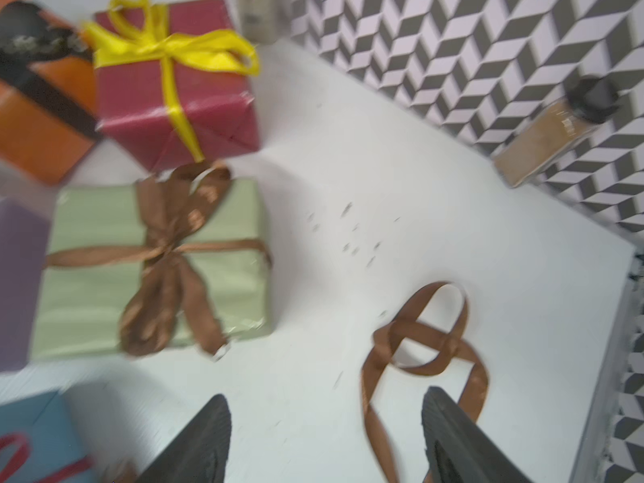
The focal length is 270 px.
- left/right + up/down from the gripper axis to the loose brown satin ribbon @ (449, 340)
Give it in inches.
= right: 6.3, down: 5.1
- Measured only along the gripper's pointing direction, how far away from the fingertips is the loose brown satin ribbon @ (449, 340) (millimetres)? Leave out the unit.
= 163
